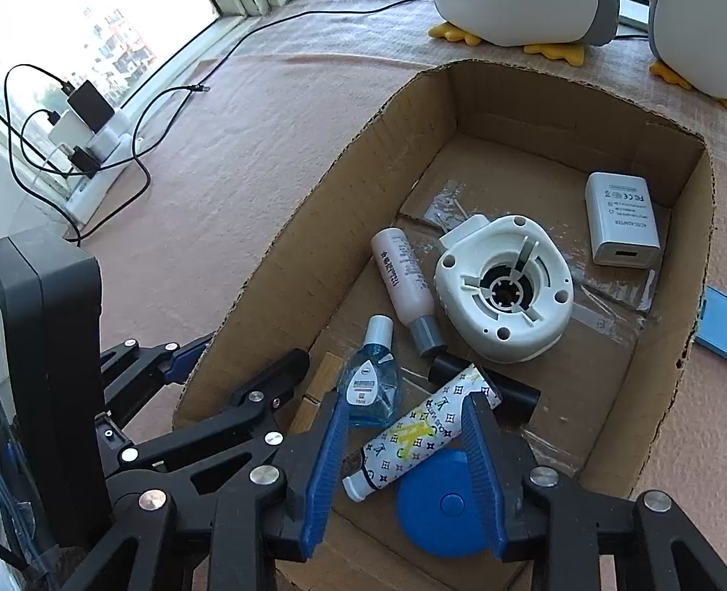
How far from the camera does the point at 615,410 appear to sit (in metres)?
0.142

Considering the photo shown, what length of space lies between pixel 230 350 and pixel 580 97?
22.1 centimetres

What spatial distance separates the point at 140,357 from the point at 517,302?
195 mm

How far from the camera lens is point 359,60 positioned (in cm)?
32.5

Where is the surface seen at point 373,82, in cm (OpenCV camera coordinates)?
(0.5, -18.8, 30.3)

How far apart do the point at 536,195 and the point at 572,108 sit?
0.189ft

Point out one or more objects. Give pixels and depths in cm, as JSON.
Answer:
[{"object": "open cardboard box", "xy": [289, 245], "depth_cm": 17.8}, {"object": "pink bottle", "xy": [405, 276], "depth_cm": 18.9}, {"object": "patterned tube", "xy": [420, 431], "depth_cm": 15.5}, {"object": "white charger", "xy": [620, 226], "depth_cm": 15.5}, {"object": "power strip", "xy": [95, 189], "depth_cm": 37.2}, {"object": "small blue eye-drop bottle", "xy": [370, 388], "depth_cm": 17.0}]

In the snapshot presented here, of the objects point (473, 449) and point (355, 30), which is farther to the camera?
point (355, 30)

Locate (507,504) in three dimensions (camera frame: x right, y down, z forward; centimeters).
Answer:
(2.9, 4.3, 6.7)

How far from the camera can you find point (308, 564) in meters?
0.123

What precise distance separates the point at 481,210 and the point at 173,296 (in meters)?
0.229

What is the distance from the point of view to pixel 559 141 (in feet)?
0.649

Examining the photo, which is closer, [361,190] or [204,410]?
[204,410]

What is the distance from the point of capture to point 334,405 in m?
0.108

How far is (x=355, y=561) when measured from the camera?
5.43 inches

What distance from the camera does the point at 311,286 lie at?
7.78 inches

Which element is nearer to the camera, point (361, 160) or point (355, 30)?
point (361, 160)

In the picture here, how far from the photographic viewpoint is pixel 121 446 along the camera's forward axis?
0.120 metres
